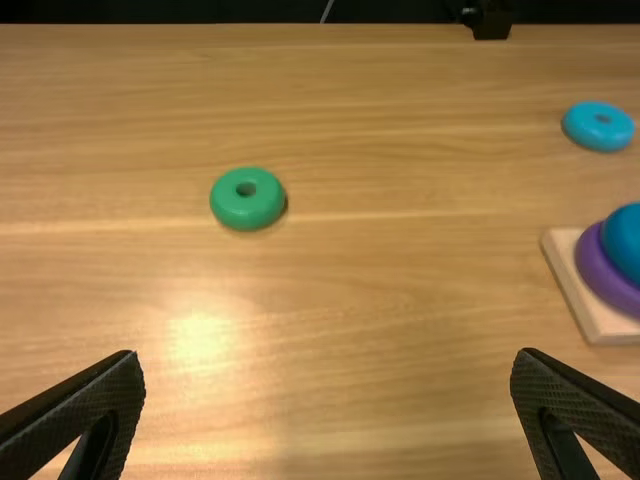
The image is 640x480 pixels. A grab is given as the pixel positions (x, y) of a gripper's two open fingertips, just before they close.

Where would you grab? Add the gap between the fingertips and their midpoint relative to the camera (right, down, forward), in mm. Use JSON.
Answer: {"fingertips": [[198, 212], [297, 197]], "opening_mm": 79, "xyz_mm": [-60, -27, 313]}

